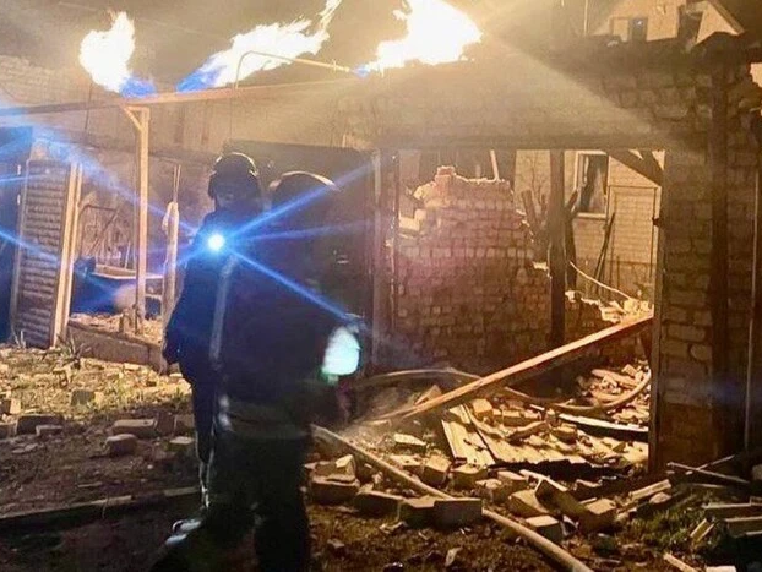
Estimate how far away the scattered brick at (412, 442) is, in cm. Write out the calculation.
Edges: (393, 438), (427, 447)
Real span ≈ 31.0 cm
Apparent span = √((427 − 393)² + (447 − 438)²) = 35 px
Focal length ≈ 780 px
Depth = focal length × real span / apparent span = 780 × 31.0 / 35 = 690.9 cm
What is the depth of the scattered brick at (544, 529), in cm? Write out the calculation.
Edges: (524, 519), (563, 539)
Real span ≈ 28.1 cm
Apparent span = √((563 − 524)² + (539 − 519)²) = 44 px
Depth = focal length × real span / apparent span = 780 × 28.1 / 44 = 498.1 cm
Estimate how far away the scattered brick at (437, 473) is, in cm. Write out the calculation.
Edges: (420, 468), (450, 468)
Real span ≈ 23.0 cm
Apparent span = 450 − 420 = 30 px
Depth = focal length × real span / apparent span = 780 × 23.0 / 30 = 598.0 cm
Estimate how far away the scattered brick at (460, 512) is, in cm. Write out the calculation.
Edges: (432, 513), (482, 511)
Real span ≈ 33.1 cm
Apparent span = √((482 − 432)² + (513 − 511)²) = 50 px
Depth = focal length × real span / apparent span = 780 × 33.1 / 50 = 516.4 cm
